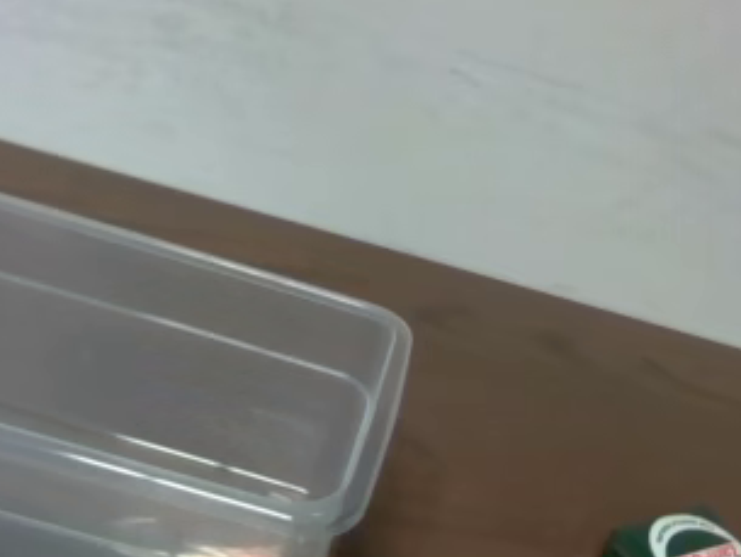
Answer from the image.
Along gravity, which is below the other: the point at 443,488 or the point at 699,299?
the point at 443,488
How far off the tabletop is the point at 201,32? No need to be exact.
approximately 5 inches
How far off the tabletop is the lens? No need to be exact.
approximately 10 inches
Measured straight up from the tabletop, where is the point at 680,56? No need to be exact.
approximately 8 inches
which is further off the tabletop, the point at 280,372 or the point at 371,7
the point at 371,7
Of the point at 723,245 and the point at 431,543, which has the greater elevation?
the point at 723,245
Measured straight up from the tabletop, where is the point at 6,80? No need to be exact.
approximately 2 inches
